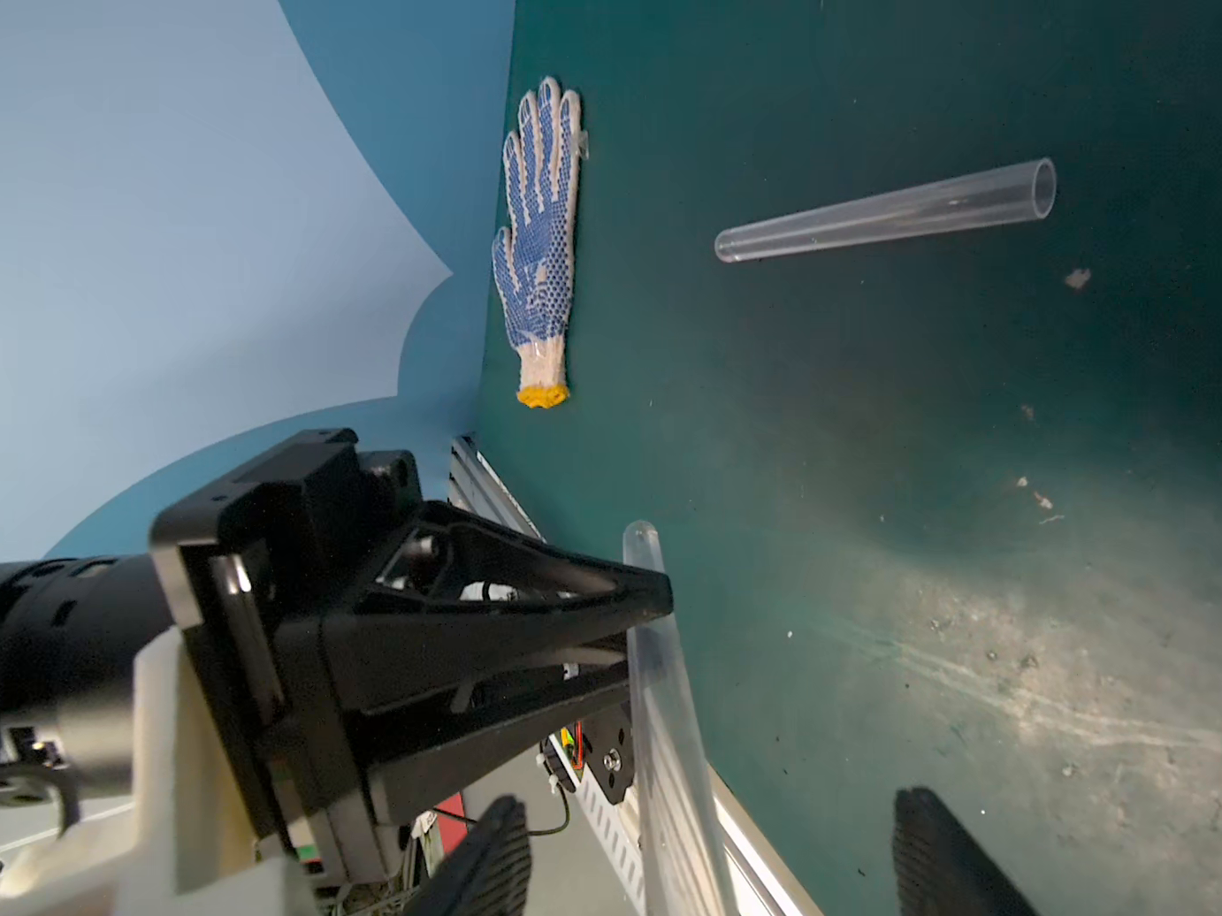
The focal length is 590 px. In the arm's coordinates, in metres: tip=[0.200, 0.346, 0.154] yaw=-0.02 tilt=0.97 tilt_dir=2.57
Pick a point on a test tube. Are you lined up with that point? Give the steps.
Test tube: pixel (1000, 196)
Spot straight below the gripper: (1060, 669)
Error right in the picture: about -0.017 m
Error up in the picture: about 0.138 m
Picture right, in the arm's axes = (cos(yaw), sin(yaw)) = (cos(-0.02), sin(-0.02)) = (1.000, -0.020)
Picture up, in the arm's axes = (-sin(yaw), cos(yaw)) = (0.020, 1.000)
Move = error right * picture right + error up * picture up = -0.017 * (1.000, -0.020) + 0.138 * (0.020, 1.000) = (-0.014, 0.138) m
Goal = tip + move = (0.200, 0.346) + (-0.014, 0.138) = (0.186, 0.484) m
Length of the move = sqrt((-0.014)^2 + 0.138^2) = 0.139 m
Lined up (within 0.02 m)? 0.139 >= 0.02, so no
